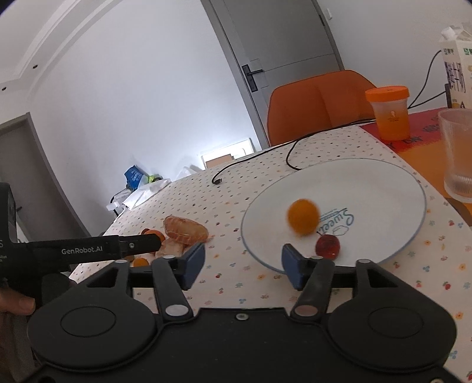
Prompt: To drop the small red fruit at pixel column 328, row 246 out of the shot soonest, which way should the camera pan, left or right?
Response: left

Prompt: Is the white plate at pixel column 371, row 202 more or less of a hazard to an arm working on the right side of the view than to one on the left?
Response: more

